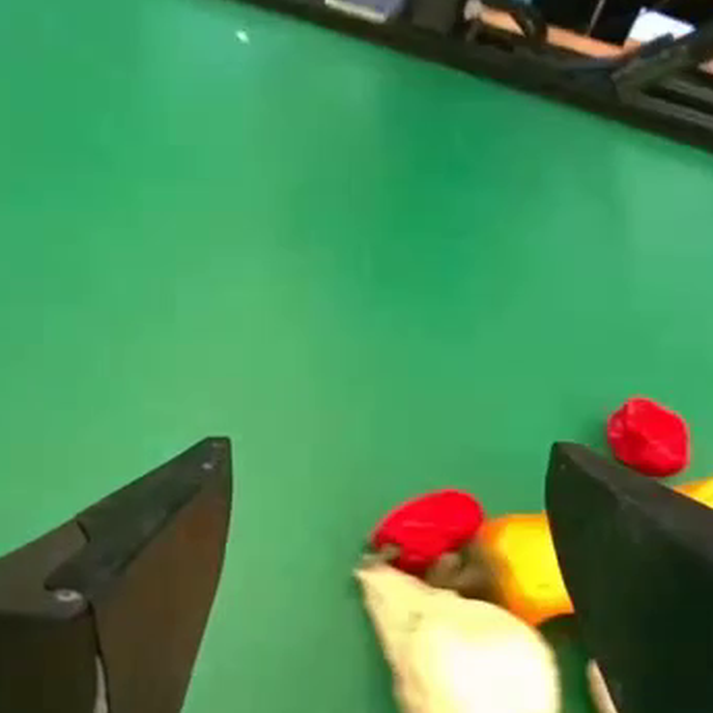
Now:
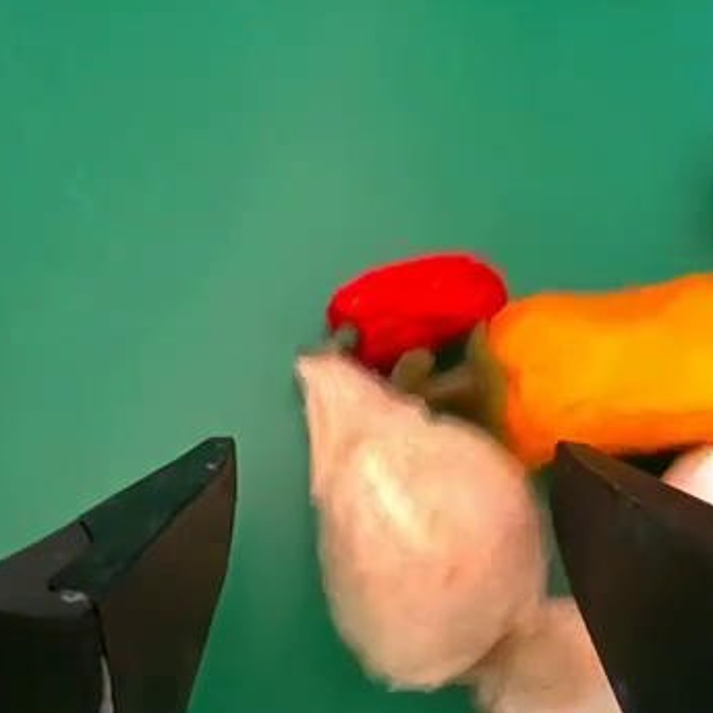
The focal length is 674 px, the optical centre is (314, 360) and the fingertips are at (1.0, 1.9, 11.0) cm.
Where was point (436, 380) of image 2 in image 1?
[460, 573]
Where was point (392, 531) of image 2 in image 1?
[455, 674]
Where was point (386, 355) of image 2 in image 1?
[420, 561]
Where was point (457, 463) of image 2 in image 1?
[489, 624]
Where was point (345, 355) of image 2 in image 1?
[388, 565]
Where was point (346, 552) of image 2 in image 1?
[423, 694]
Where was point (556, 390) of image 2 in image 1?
[536, 574]
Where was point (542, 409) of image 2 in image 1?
[528, 588]
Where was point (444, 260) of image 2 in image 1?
[443, 493]
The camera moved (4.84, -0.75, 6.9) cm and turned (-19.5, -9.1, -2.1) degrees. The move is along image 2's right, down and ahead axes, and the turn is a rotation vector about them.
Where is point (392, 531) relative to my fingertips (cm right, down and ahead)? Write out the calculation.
Same point in image 1: (455, 674)
Lens distortion: small
With the camera's turn undone = (455, 674) rotated by (19.5, 9.1, 2.1) degrees = (546, 438)
Parallax in x = 546 − 392 = 154 px
Pixels from centre = 546 − 314 = 232 px
Depth = (focal length × move right − pixels from centre × move ahead) / parallax = (674 × 4.84 − 232 × 6.9) / 154 = (3262.16 − 1600.8) / 154 = 1661.36 / 154 = 10.8 cm
Right of the camera = (x − centre x) × depth / focal length = (392 − 314) × 10.8 / 674 = 1.2 cm
Down from the camera = (y − centre y) × depth / focal length = (531 − 360) × 10.8 / 674 = 2.7 cm
From the fingertips = (right, down, depth) − fingertips = (1.2, 2.7, 10.8) − (1.0, 1.9, 11.0) = (0.2, 0.8, -0.2) cm
If I closed now, would that point be between the fingertips? yes
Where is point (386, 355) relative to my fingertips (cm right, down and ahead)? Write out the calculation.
Same point in image 1: (420, 561)
Lens distortion: small
With the camera's turn undone = (420, 561) rotated by (19.5, 9.1, 2.1) degrees = (524, 334)
Parallax in x = 524 − 386 = 138 px
Pixels from centre = 524 − 314 = 210 px
Depth = (focal length × move right − pixels from centre × move ahead) / parallax = (674 × 4.84 − 210 × 6.9) / 138 = (3262.16 − 1449) / 138 = 1813.16 / 138 = 13.1 cm
Right of the camera = (x − centre x) × depth / focal length = (386 − 314) × 13.1 / 674 = 1.4 cm
Down from the camera = (y − centre y) × depth / focal length = (355 − 360) × 13.1 / 674 = -0.1 cm
From the fingertips = (right, down, depth) − fingertips = (1.4, -0.1, 13.1) − (1.0, 1.9, 11.0) = (0.4, -2.0, 2.1) cm
If I closed now, would that point be between the fingertips? no
